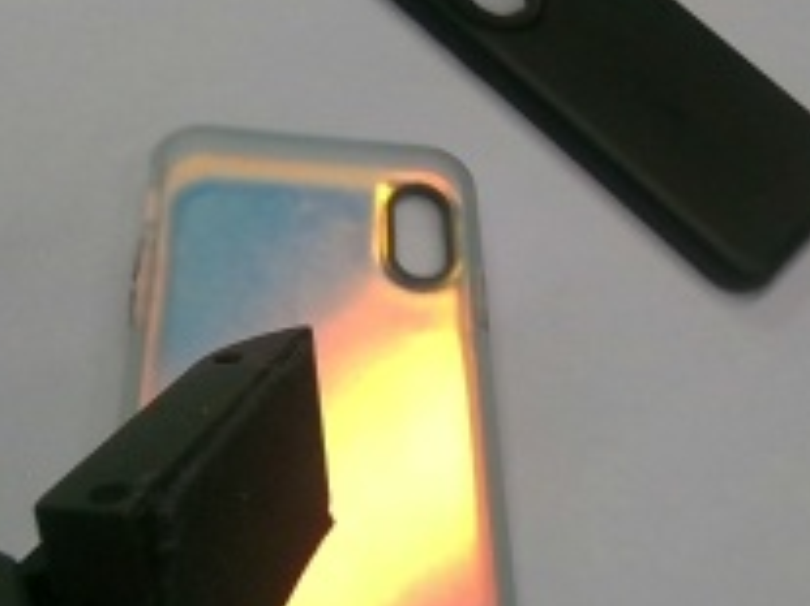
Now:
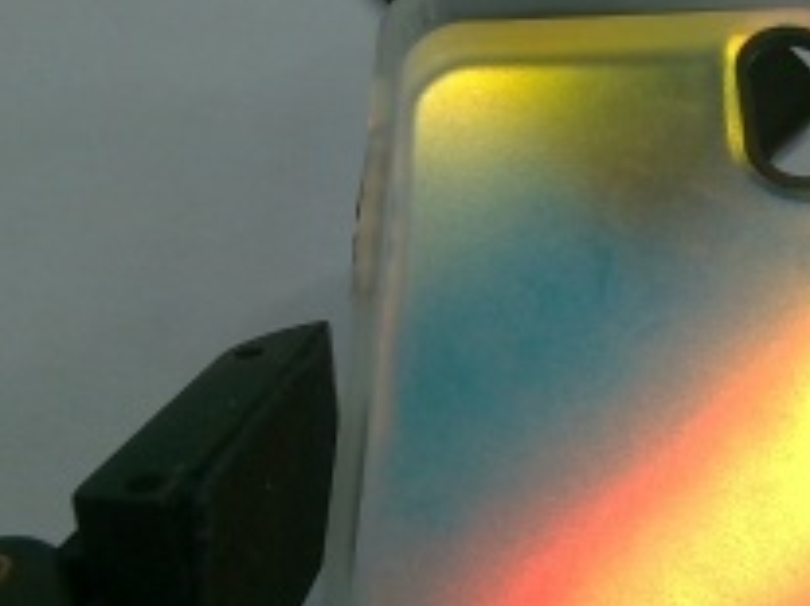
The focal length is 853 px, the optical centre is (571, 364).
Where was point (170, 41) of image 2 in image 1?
[357, 145]
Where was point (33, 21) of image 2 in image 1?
[255, 135]
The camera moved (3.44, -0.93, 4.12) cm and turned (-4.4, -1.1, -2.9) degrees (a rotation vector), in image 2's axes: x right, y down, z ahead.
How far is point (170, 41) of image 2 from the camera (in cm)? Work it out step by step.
In image 1: (357, 145)
Lens distortion: small
Corrected for the turn = (357, 145) rotated by (4.4, 1.1, 2.9) degrees = (383, 64)
Shift in x = 383 - 170 = 213 px
Pixels from centre = 383 - 571 = -188 px
Depth = (focal length · move right - pixels from centre · move ahead) / shift = (853 · 3.44 - (-188) · 4.12) / 213 = (2934.32 - (-774.56)) / 213 = 3708.88 / 213 = 17.4 cm
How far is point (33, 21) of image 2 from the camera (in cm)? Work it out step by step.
In image 1: (255, 135)
Lens distortion: small
Corrected for the turn = (255, 135) rotated by (4.4, 1.1, 2.9) degrees = (280, 49)
Shift in x = 280 - 33 = 247 px
Pixels from centre = 280 - 571 = -291 px
Depth = (focal length · move right - pixels from centre · move ahead) / shift = (853 · 3.44 - (-291) · 4.12) / 247 = (2934.32 - (-1198.92)) / 247 = 4133.24 / 247 = 16.7 cm
